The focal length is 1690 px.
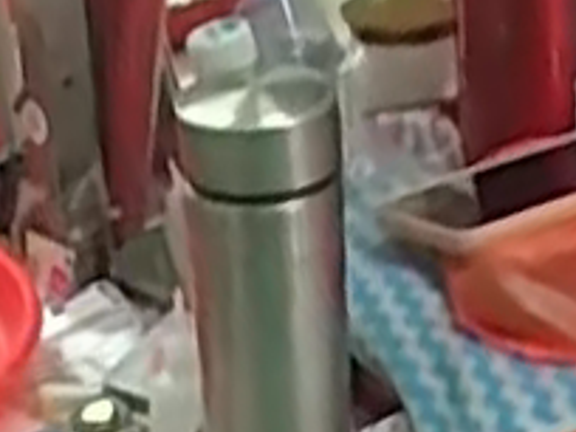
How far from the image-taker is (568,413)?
72.0 cm

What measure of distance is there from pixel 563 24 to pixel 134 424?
12.30 inches

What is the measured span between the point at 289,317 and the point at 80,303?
0.307 metres

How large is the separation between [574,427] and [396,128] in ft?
0.978

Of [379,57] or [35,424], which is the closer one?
[35,424]

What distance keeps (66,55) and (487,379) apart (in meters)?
0.316

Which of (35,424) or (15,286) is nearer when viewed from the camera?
(35,424)

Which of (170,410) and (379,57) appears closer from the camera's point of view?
(170,410)

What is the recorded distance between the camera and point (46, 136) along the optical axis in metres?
0.943

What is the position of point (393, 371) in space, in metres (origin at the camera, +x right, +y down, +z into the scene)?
(0.048, 0.071, 0.768)

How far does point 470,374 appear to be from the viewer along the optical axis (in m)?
0.738

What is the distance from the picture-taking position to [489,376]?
73.4cm

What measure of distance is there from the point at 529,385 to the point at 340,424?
0.083 metres

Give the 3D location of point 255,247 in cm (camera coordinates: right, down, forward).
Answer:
(-1.3, 1.2, 67.6)

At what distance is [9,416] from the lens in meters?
0.852

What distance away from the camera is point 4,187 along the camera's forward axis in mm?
1014

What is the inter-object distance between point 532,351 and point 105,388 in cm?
24.6

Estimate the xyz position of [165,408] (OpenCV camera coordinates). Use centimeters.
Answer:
(-5.7, 8.9, 78.2)

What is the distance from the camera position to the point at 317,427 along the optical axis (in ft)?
2.365

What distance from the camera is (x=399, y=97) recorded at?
3.271 ft

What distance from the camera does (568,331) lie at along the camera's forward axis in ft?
2.405
